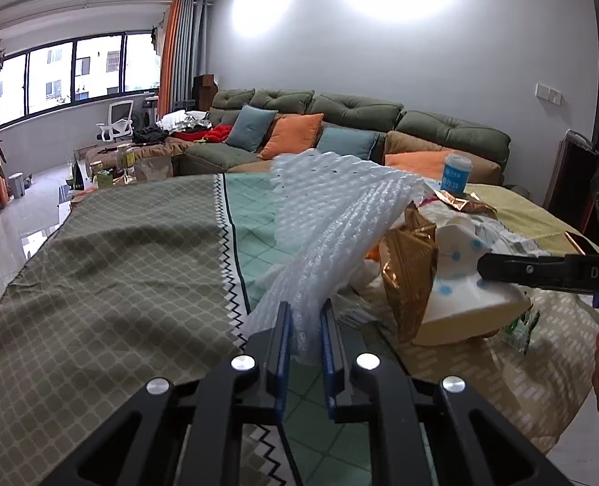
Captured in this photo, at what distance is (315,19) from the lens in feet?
5.997

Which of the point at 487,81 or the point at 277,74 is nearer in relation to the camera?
the point at 487,81

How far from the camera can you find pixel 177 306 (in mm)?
168

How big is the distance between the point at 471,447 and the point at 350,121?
1.829m

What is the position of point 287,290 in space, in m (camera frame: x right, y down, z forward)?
(-0.005, 0.020, 0.117)

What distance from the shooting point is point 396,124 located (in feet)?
5.015

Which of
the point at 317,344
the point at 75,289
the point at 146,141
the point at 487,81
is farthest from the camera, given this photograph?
the point at 146,141

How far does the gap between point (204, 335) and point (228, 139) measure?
7.423 ft

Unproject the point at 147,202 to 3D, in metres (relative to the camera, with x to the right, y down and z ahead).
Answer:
(-0.185, -0.048, 0.302)

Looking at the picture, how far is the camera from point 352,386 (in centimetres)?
6.8

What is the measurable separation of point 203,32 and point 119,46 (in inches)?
62.26

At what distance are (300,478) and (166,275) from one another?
16.7cm

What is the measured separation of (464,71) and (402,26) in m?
0.569

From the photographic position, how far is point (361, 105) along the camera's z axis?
5.374 ft

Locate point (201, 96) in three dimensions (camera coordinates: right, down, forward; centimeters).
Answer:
(-117.9, -172.8, 284.9)

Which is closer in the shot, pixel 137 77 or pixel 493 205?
pixel 493 205

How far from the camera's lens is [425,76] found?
1.428 meters

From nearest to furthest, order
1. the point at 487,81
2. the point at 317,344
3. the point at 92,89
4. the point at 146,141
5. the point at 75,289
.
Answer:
1. the point at 317,344
2. the point at 75,289
3. the point at 487,81
4. the point at 146,141
5. the point at 92,89

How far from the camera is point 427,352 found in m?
0.162

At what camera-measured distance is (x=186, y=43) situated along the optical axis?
2633mm

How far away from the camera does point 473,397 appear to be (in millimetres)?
54

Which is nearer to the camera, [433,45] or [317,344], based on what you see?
[317,344]

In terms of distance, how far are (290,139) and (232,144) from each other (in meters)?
0.576
